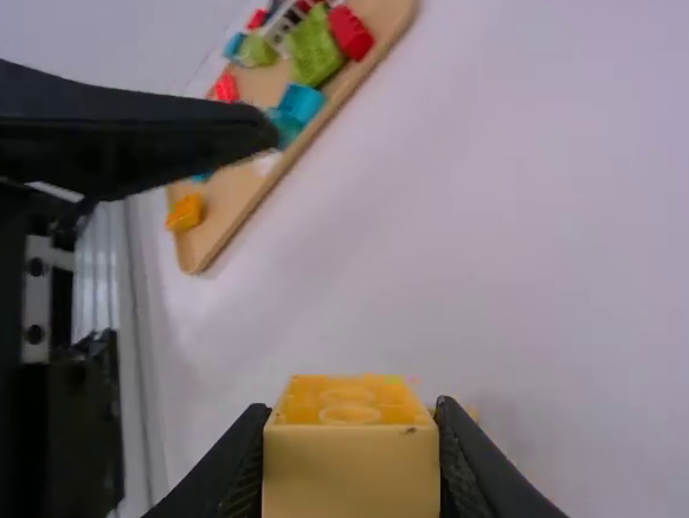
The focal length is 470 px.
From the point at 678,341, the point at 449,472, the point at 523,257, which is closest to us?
the point at 449,472

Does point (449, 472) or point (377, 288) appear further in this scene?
point (377, 288)

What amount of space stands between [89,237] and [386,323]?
587mm

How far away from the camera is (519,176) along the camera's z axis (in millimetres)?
291

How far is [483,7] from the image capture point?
358 mm

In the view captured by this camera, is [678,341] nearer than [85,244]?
Yes

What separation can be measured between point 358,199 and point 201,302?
22.4 centimetres

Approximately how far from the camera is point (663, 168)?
235mm

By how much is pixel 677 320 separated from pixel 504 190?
0.12 metres

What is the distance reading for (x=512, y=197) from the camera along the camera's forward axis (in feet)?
0.95

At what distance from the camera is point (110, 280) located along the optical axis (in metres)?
0.60

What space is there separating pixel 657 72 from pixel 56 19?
0.72 metres

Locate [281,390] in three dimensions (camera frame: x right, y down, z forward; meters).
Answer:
(-0.051, 0.106, 0.375)

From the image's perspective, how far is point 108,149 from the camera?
0.11m

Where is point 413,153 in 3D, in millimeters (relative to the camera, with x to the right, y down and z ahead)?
(54, -82, 359)

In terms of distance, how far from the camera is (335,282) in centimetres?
37.2

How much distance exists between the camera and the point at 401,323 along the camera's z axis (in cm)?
31.6

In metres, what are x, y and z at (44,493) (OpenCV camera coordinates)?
(-0.079, 0.062, 0.121)

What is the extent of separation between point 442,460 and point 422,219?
26.2cm

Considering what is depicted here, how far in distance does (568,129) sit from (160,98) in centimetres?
25.8

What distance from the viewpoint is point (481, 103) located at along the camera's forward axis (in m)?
0.33

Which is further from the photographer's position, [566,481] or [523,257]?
[523,257]

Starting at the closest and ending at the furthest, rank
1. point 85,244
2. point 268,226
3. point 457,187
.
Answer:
point 457,187
point 268,226
point 85,244
